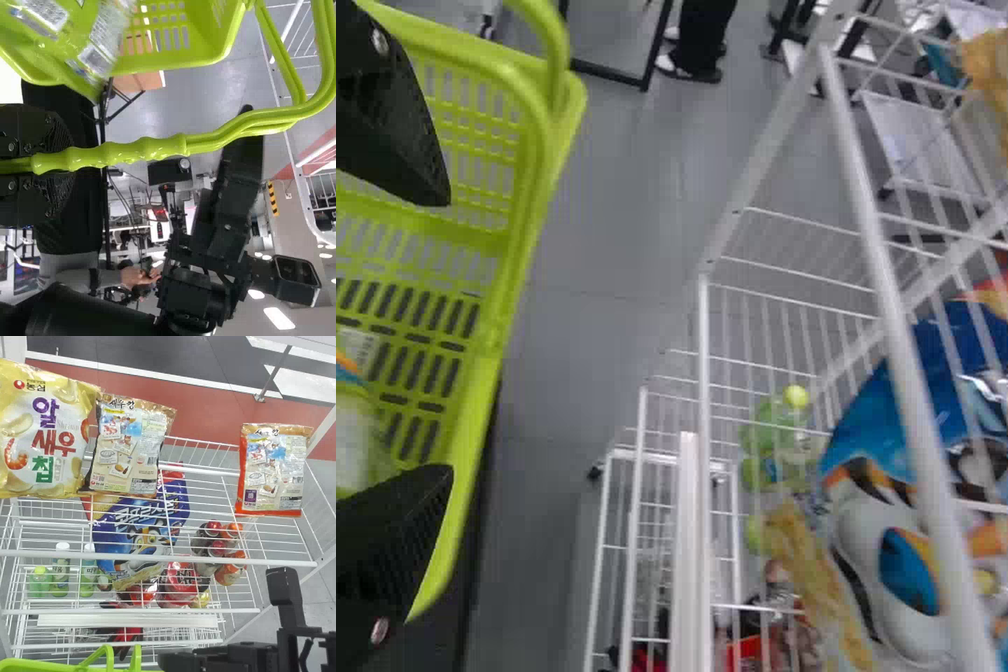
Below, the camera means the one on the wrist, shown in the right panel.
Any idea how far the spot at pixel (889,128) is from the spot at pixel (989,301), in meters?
2.066
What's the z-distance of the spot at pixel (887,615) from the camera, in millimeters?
378
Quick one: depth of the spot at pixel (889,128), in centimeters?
214.5
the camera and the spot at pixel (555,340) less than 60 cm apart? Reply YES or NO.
NO.
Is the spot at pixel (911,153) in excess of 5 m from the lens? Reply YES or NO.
NO.
